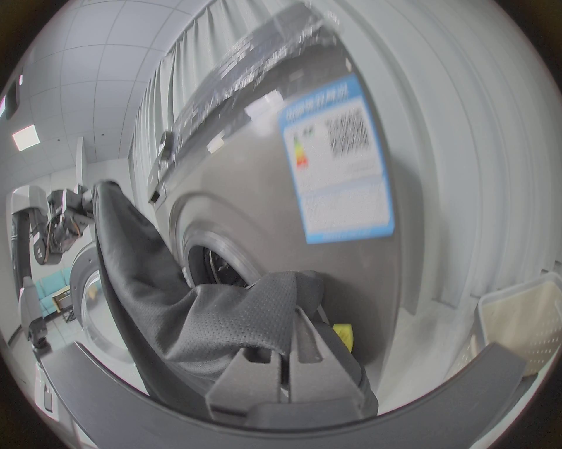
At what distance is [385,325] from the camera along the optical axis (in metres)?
0.106

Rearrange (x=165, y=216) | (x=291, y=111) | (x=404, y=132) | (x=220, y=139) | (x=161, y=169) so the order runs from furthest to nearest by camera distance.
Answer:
(x=165, y=216) > (x=161, y=169) > (x=220, y=139) > (x=291, y=111) > (x=404, y=132)

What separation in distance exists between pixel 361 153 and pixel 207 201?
0.199 meters

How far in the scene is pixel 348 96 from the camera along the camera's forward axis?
0.078 m

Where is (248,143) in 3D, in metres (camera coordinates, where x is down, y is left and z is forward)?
(-0.075, 0.031, 0.131)

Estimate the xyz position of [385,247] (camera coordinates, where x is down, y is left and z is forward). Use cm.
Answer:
(1.7, -7.4, 9.4)

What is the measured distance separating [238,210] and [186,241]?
0.206 metres

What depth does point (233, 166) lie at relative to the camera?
14.9 centimetres

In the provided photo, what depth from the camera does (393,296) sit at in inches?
3.87

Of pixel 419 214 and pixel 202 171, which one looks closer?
pixel 419 214

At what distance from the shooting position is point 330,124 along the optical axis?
9.1cm

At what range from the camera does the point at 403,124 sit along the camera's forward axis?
0.069m

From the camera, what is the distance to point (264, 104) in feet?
0.359

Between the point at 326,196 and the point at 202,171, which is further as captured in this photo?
the point at 202,171

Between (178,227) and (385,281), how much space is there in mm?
392

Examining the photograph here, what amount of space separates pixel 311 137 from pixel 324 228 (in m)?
0.069

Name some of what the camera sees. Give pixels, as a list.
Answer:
- cream basket (516, 315)

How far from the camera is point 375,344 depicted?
4.54 inches
